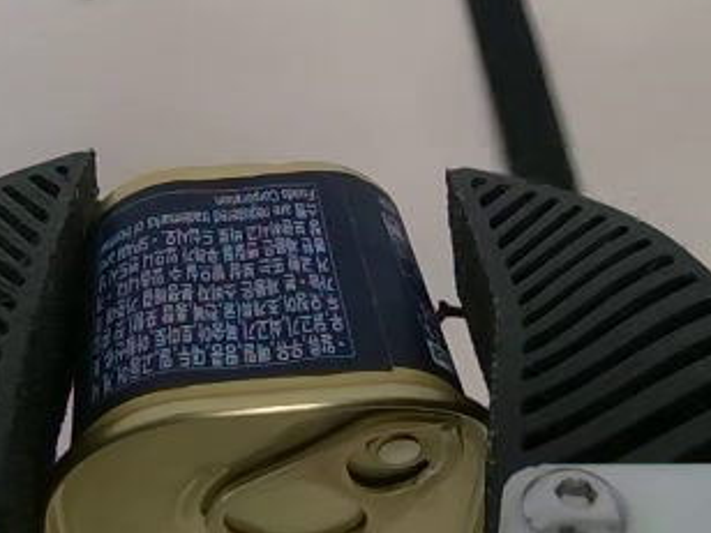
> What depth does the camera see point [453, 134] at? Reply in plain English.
Measured from the camera, point [453, 134] is 347 mm away.
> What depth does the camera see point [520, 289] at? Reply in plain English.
Measured from the camera, point [520, 289] is 96 mm away.
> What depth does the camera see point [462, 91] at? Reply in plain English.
Measured from the camera, point [462, 91] is 354 mm away.
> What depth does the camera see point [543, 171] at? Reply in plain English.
Measured from the camera, point [543, 171] is 334 mm away.
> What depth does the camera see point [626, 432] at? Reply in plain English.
Measured from the camera, point [626, 432] is 78 mm away.
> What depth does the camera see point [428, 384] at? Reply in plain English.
Measured from the camera, point [428, 384] is 96 mm away.
